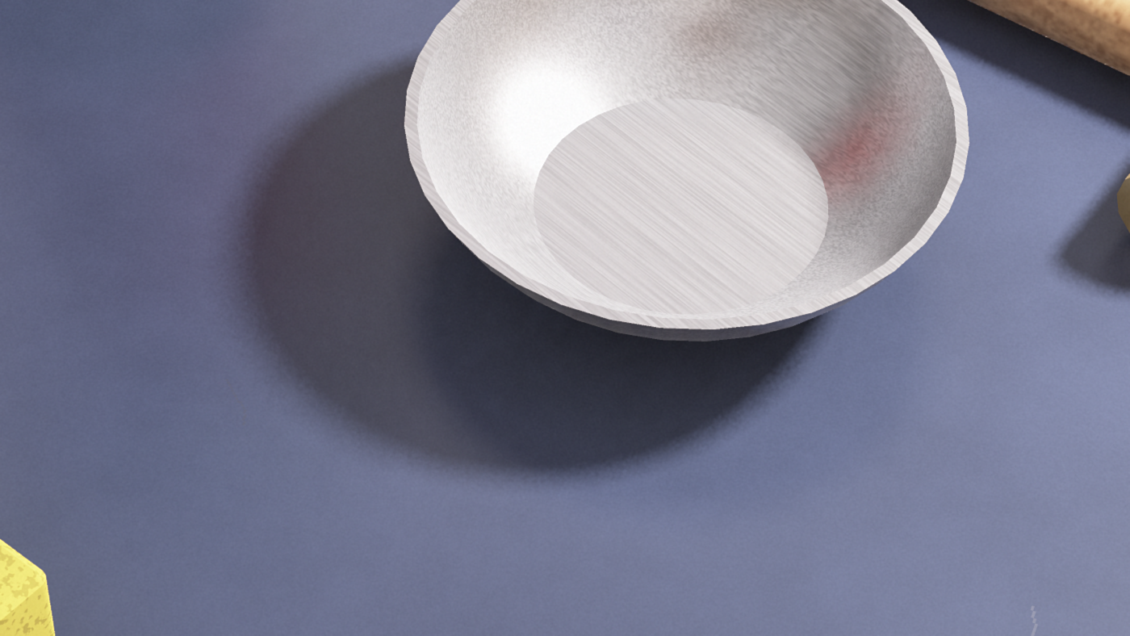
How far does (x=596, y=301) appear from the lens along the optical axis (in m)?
0.803

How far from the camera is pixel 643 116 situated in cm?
84.8

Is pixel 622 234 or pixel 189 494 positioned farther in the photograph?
pixel 622 234

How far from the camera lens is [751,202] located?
32.66 inches

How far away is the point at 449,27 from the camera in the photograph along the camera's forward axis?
825mm

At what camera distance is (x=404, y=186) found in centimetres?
83.6

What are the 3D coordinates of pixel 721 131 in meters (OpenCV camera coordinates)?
(0.039, -0.047, 0.845)

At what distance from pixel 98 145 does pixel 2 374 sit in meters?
0.076

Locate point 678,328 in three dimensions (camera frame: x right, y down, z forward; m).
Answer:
(0.026, 0.002, 0.763)

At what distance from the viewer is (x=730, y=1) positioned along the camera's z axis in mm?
852

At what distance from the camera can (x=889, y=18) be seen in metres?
0.833

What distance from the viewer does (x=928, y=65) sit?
0.822 meters

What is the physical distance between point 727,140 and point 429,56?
0.262 feet

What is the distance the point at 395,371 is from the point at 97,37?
137mm

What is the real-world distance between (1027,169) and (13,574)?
282 mm

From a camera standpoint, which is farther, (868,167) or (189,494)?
(868,167)

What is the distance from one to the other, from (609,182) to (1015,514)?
0.135m

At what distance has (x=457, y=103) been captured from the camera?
824 millimetres

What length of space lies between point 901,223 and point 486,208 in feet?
0.326

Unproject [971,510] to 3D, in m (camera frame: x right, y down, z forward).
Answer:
(0.093, 0.044, 0.773)

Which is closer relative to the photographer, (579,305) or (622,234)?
(579,305)
